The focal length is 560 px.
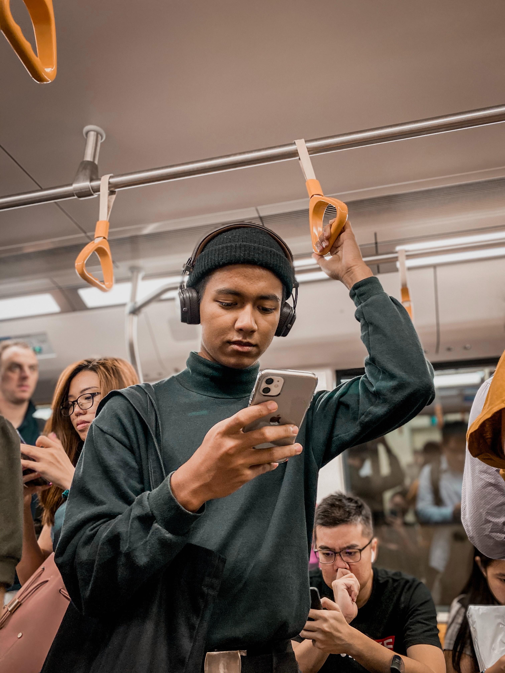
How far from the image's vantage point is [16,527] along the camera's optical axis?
1444 mm

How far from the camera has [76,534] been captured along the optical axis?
1060mm

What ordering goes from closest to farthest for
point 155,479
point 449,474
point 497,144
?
point 155,479 < point 497,144 < point 449,474

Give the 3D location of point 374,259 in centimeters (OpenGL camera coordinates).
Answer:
(52, 32, -234)

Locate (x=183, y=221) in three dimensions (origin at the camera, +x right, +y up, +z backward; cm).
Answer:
(-34, 57, -275)

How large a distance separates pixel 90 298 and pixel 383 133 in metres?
2.58

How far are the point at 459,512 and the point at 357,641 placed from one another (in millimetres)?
4721

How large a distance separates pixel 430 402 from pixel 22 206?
165 cm

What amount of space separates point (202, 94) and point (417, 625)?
2.07 m

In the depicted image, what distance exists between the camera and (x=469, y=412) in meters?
2.15

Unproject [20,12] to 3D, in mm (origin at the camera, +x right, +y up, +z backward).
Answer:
(-713, 997, -1709)

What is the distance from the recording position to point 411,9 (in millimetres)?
1712

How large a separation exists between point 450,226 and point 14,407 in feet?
9.04

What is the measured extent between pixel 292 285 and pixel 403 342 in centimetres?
33

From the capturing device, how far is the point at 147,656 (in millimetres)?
1006

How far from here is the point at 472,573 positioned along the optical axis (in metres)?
2.60

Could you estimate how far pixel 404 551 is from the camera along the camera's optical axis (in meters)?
7.46

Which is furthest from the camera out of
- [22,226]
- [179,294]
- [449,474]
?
[449,474]

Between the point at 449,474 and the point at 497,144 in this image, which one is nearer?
the point at 497,144

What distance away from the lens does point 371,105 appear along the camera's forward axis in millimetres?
2061

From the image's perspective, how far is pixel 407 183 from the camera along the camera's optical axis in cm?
249

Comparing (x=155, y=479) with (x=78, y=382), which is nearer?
(x=155, y=479)

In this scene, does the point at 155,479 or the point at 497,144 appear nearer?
the point at 155,479
